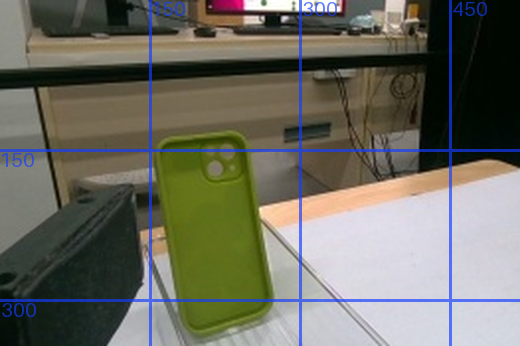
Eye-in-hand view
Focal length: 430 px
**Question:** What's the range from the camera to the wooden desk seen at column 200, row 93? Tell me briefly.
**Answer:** About 1.485 m from the camera.

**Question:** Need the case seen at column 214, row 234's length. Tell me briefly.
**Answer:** Approximately 0.157 m.

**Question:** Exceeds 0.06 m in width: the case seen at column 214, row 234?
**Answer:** yes

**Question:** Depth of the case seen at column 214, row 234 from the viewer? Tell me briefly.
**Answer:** About 0.344 m.

